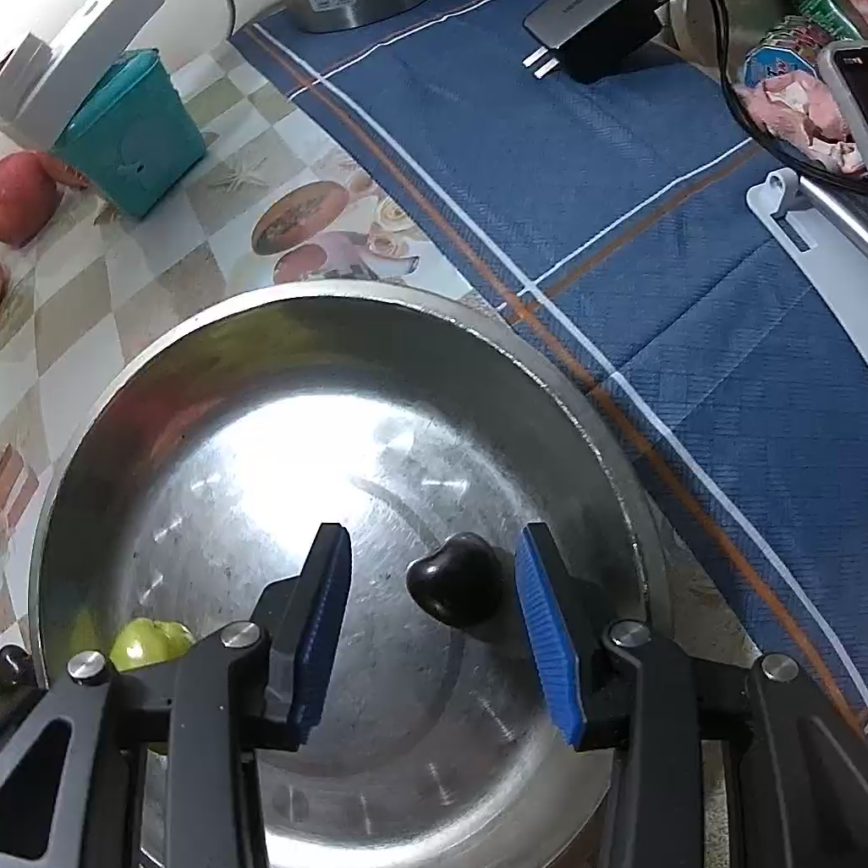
Of the bowl and the dark plum-like fruit, the camera is farther from the bowl.
Edge to edge, the dark plum-like fruit spans 1.1 in.
Checking the stand against the charger, the farther from the camera turns out to be the charger.
